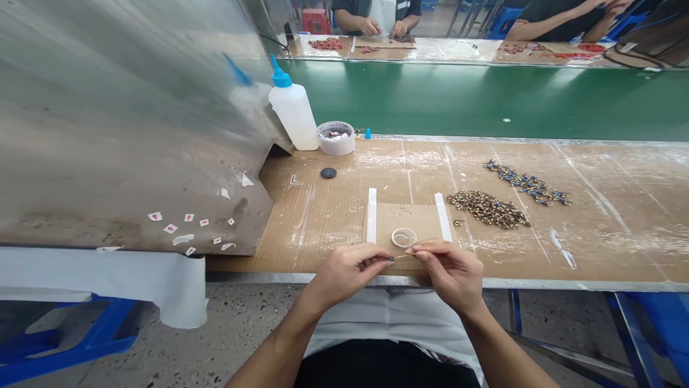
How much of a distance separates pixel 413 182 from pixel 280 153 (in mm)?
318

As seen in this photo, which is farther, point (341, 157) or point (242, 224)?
point (341, 157)

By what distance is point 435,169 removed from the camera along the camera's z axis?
0.368 metres

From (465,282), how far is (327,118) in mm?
1436

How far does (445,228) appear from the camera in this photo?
0.957 feet

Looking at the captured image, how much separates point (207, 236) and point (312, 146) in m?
0.299

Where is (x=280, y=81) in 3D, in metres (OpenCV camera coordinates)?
(-0.097, -0.230, 0.276)

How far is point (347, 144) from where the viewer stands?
0.388m

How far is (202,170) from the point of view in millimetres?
202

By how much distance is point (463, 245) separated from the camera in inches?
10.84

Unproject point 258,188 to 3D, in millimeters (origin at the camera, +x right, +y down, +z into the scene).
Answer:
(-137, -11, 295)

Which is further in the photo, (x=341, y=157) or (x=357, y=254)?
(x=341, y=157)

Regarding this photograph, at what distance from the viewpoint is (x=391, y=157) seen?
0.395 meters

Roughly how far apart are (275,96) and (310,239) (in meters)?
0.323

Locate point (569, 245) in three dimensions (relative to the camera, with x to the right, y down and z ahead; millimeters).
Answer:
(396, 121, 260)

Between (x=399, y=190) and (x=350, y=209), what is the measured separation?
0.115 metres

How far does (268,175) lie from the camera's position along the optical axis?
39.4 cm

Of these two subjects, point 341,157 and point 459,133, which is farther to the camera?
point 459,133

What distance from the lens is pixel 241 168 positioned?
0.846 feet

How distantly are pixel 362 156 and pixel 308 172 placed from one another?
13.1 cm

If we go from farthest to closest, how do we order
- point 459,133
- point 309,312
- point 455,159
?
point 459,133 > point 455,159 > point 309,312

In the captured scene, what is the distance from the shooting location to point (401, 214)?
31.3cm

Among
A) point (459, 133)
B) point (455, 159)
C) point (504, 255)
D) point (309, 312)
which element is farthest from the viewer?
point (459, 133)
